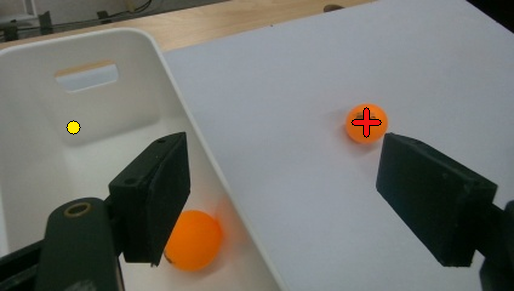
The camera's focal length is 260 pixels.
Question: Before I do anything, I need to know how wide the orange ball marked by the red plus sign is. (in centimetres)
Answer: 4.0 centimetres

